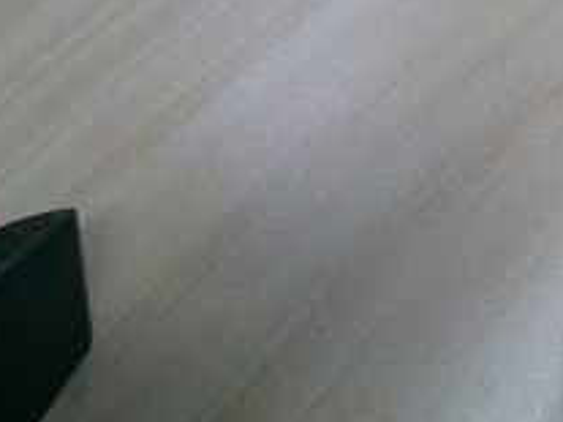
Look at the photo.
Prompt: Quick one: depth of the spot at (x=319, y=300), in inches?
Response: about 4.0 inches

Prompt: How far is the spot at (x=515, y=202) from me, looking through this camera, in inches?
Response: about 4.2 inches

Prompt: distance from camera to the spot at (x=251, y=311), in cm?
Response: about 10.1 centimetres

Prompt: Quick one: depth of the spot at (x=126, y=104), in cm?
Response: about 11.9 centimetres

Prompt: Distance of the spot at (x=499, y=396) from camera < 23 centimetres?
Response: yes

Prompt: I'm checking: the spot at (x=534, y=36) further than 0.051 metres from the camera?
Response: yes

